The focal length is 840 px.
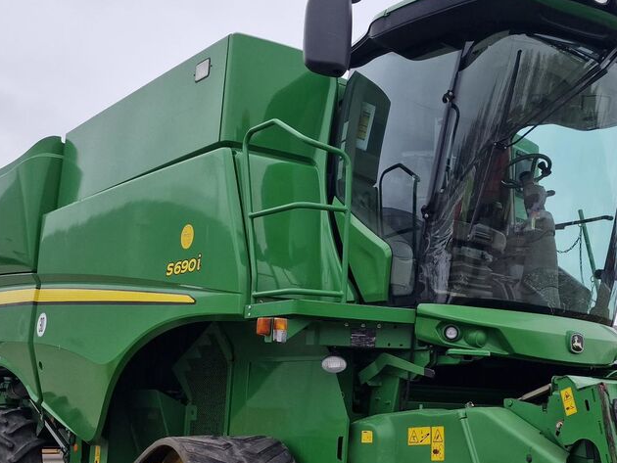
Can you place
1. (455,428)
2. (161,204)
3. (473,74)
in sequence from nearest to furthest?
1. (455,428)
2. (473,74)
3. (161,204)

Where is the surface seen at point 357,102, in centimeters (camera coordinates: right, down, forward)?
(29, -73, 489)

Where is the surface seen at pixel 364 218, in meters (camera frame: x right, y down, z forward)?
(0.30, -0.07, 4.52)

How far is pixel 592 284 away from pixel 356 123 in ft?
5.25

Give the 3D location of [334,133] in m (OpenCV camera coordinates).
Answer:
(0.16, -0.58, 5.11)

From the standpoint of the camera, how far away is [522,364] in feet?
14.5

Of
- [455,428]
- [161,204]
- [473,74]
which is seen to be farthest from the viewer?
[161,204]

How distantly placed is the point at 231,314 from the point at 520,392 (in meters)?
1.80

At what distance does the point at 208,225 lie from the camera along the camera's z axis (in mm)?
4648

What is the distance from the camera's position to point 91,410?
5531 mm

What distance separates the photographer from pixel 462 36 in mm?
4290

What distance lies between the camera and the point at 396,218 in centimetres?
440

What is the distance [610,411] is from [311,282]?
180 centimetres

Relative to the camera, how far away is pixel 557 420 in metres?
3.35

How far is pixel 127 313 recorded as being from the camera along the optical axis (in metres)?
5.20

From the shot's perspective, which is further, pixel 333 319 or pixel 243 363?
pixel 243 363

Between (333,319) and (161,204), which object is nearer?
(333,319)

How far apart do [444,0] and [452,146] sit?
701 millimetres

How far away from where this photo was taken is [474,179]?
13.8 ft

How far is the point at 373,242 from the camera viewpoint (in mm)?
4383

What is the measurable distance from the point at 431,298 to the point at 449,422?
743 millimetres

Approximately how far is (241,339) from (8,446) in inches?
107

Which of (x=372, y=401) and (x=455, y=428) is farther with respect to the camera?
(x=372, y=401)
